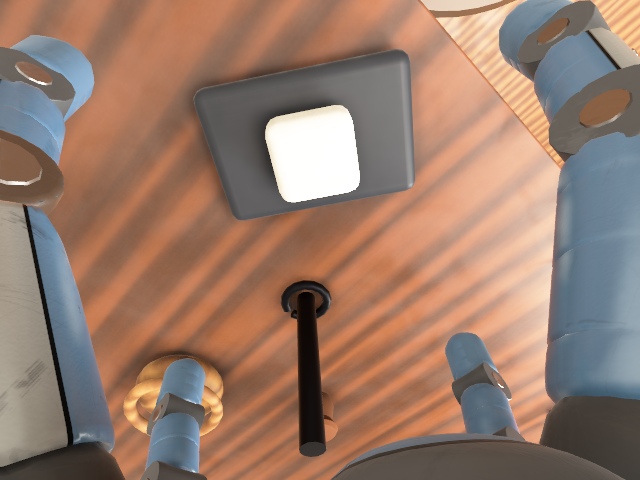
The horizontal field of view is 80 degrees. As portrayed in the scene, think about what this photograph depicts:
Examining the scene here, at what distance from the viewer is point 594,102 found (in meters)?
0.076

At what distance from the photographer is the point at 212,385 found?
1.148ft

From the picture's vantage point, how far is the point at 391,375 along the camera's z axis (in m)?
0.394

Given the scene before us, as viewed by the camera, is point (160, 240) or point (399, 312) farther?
point (399, 312)

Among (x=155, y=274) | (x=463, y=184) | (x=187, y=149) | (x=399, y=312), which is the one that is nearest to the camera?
(x=187, y=149)

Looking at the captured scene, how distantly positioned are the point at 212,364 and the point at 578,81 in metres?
0.361

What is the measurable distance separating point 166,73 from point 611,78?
22.3cm

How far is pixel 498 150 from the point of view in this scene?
0.268 meters

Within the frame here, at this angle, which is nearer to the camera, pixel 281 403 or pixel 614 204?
pixel 614 204

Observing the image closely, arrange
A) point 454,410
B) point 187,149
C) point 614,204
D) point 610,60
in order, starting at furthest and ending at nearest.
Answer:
point 454,410 > point 187,149 > point 610,60 > point 614,204

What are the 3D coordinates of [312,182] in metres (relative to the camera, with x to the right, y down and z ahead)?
(-0.004, -0.034, 0.224)

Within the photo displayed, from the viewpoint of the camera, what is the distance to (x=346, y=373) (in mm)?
387

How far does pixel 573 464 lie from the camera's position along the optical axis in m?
0.033

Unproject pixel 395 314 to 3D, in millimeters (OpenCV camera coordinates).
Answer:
(68, 67, 347)

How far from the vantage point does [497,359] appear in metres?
0.390

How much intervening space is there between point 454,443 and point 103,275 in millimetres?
326

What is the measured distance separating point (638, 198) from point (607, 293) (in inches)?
0.68

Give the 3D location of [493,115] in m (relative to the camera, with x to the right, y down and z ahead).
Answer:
(0.115, -0.082, 0.254)

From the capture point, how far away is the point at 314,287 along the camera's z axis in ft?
1.036

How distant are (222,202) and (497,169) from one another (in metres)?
0.199

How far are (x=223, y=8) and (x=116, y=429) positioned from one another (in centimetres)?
42.3

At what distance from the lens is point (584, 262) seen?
0.060 metres
